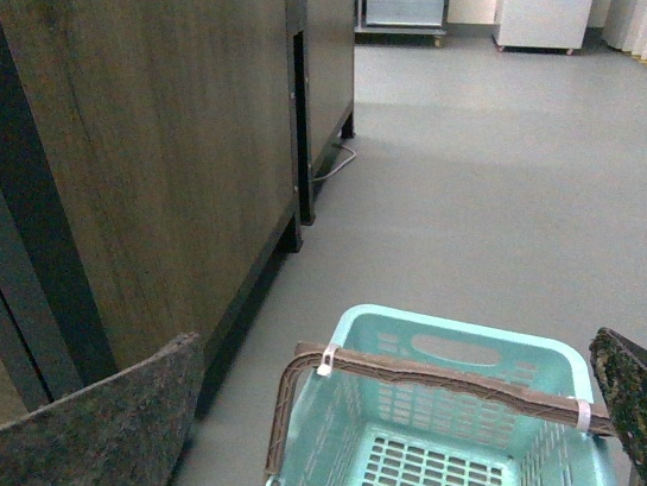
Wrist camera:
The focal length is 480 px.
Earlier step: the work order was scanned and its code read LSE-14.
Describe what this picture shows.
An empty light teal plastic basket with a brown handle sits on a grey floor beside dark wood-panelled furniture, with pale units in the background.
How far away from the viewer does the dark wood-panelled cabinet seen at [144, 157] sit? No need to be exact. Reply in plain English.
Close to 18 in.
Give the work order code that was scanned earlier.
LSE-14
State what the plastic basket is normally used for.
It is used for holding and carrying items.
